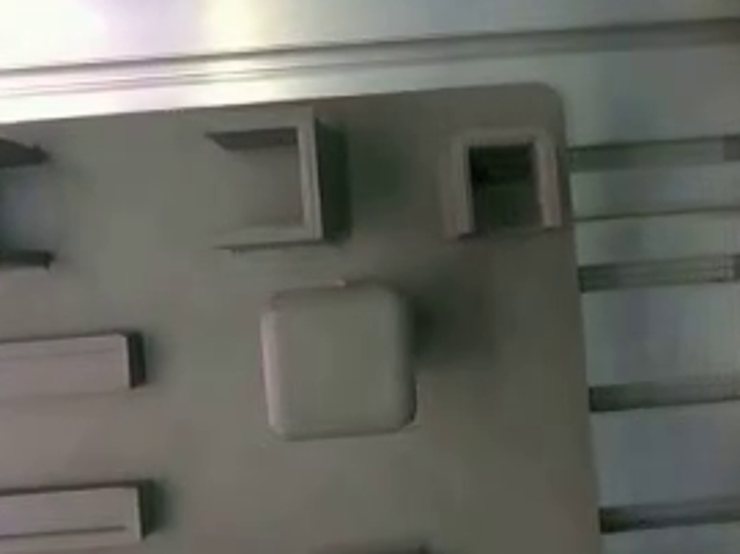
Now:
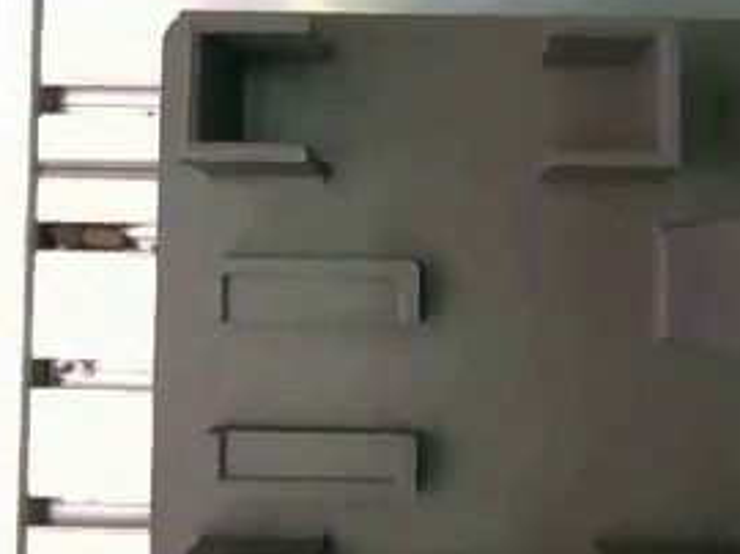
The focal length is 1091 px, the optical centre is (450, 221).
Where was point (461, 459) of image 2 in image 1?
[185, 503]
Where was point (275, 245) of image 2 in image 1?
[6, 330]
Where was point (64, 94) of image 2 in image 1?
out of view
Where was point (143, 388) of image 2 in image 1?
out of view
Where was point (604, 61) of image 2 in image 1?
[273, 143]
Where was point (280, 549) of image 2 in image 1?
out of view
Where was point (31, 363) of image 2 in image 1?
out of view
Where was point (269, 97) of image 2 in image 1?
out of view
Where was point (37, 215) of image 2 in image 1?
out of view
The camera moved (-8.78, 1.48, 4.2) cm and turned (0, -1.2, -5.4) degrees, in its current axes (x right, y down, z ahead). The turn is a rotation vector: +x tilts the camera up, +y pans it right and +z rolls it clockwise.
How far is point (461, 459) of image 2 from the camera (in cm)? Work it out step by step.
In image 1: (185, 503)
Lens distortion: small
Without the rotation = (185, 503) rotated by (0, 1.2, 5.4) degrees = (184, 477)
Shift in x = 184 - 461 = -277 px
Pixels from centre = 184 - 450 = -266 px
Depth = (focal length × move right - pixels from centre × move ahead) / shift = (1091 × (-8.78) - (-266) × 4.2) / (-277) = (-9578.98 - (-1117.2)) / (-277) = -8461.78 / (-277) = 30.5 cm
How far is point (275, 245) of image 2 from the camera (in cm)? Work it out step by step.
In image 1: (6, 330)
Lens distortion: small
Without the rotation = (6, 330) rotated by (0, 1.2, 5.4) degrees = (24, 288)
Shift in x = 24 - 275 = -251 px
Pixels from centre = 24 - 450 = -426 px
Depth = (focal length × move right - pixels from centre × move ahead) / shift = (1091 × (-8.78) - (-426) × 4.2) / (-251) = (-9578.98 - (-1789.2)) / (-251) = -7789.78 / (-251) = 31.0 cm
